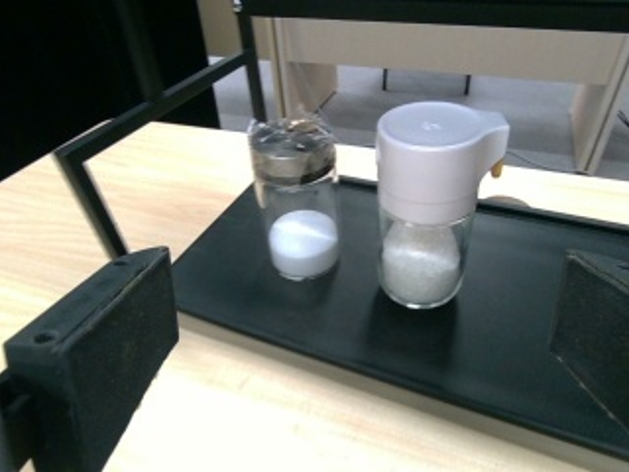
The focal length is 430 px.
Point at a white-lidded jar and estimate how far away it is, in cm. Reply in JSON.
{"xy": [443, 140], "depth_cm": 21.9}
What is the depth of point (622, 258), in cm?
32.4
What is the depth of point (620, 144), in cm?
165.9
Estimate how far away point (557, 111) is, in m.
1.974
